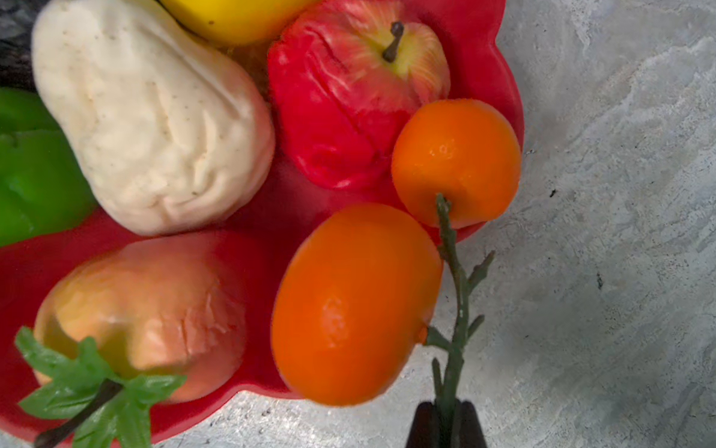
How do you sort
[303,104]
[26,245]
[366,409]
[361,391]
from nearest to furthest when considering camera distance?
1. [361,391]
2. [303,104]
3. [26,245]
4. [366,409]

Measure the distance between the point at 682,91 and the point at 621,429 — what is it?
0.686ft

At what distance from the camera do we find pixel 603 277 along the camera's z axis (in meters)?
0.226

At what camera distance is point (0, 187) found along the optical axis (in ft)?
0.473

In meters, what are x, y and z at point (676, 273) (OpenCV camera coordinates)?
(0.208, 0.031, 0.231)

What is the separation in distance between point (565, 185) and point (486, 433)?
5.47 inches

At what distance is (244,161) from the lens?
14.8 centimetres

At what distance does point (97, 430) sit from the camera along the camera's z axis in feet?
0.444

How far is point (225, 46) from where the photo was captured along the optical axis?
0.157 m

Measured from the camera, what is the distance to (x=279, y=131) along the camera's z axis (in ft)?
0.549

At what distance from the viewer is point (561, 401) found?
0.225 meters

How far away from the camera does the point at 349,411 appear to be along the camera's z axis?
215mm

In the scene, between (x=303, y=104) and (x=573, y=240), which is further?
(x=573, y=240)

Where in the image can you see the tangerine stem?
[463,296]

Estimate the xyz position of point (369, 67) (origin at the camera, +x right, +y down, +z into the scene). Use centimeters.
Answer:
(0.5, -5.0, 13.7)

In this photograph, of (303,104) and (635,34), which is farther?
(635,34)

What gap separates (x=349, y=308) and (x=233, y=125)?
0.083 m

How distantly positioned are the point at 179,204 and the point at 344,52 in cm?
7.3
